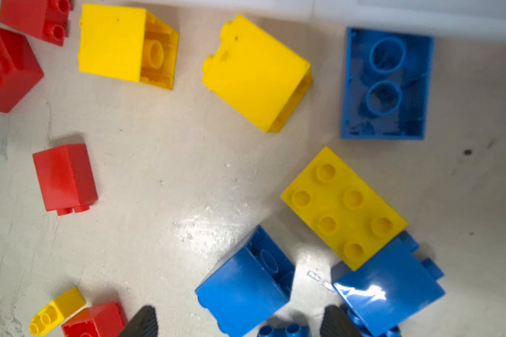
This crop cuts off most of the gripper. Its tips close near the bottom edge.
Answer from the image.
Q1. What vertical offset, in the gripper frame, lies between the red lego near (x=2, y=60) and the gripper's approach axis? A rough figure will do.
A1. 0.07 m up.

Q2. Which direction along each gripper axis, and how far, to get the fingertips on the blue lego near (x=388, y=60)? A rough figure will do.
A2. 0.06 m to the right, then 0.08 m up, then 0.06 m forward.

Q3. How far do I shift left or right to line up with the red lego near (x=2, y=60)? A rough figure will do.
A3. 0.16 m to the left.

